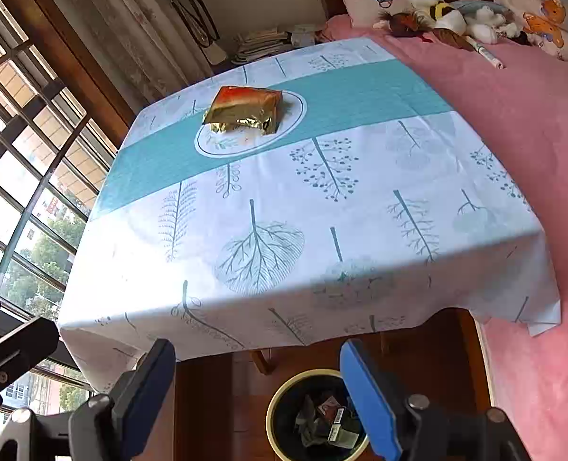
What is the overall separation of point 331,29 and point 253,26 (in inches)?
16.18

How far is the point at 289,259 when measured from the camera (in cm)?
28.5

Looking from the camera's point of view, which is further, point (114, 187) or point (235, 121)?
point (114, 187)

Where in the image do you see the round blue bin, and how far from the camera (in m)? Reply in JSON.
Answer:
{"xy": [316, 419], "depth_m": 0.634}

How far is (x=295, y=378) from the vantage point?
585 mm

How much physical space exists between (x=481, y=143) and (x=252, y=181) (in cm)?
31.6

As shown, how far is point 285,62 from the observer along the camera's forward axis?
1.995 feet

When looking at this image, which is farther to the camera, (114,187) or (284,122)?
(114,187)

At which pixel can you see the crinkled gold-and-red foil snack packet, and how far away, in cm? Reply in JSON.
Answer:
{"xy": [243, 110], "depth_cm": 43.1}

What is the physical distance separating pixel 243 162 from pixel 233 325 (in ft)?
0.734

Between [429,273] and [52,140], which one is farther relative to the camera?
[52,140]

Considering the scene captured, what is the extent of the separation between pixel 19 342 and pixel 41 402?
2.118 feet

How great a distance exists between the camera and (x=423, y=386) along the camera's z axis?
0.689 m

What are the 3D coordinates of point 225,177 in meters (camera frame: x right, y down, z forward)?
(-0.080, -0.074, 0.394)

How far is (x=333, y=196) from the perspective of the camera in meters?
0.319

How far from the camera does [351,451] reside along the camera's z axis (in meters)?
0.506

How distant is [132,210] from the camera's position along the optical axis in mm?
425

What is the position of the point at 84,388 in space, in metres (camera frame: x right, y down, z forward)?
(-0.525, 0.406, 0.544)

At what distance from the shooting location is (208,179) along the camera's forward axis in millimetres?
404
